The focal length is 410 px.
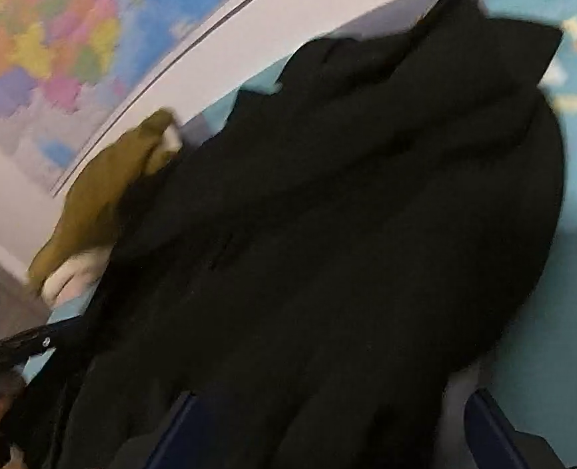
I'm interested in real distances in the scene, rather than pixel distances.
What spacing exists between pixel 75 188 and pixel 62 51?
276mm

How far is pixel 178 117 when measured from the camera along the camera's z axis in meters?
0.68

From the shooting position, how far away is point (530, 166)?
0.516 ft

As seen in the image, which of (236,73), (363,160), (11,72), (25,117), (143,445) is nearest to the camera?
(143,445)

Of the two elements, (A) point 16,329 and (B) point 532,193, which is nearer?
(B) point 532,193

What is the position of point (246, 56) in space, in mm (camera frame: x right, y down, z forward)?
(-64, -254, 544)

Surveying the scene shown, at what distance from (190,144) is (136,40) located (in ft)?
0.66

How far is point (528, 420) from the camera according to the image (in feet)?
0.34

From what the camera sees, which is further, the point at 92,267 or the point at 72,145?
the point at 72,145

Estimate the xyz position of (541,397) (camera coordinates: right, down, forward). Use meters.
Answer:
(0.080, 0.049, 0.104)

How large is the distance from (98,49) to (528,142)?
66.9 centimetres

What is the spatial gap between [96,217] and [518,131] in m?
0.50

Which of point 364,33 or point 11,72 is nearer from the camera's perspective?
point 364,33

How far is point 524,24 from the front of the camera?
227 mm

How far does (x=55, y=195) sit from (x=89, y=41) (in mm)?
569

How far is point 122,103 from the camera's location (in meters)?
0.68

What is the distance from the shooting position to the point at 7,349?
324 millimetres

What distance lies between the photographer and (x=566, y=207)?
143 mm

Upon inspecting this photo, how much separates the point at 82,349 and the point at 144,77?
457 mm

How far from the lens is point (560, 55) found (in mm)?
212

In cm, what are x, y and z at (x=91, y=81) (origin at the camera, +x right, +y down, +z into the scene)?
(-36.2, -28.9, 65.5)

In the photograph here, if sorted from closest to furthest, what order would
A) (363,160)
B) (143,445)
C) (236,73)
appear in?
(143,445), (363,160), (236,73)

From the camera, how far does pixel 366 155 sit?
22.3 centimetres
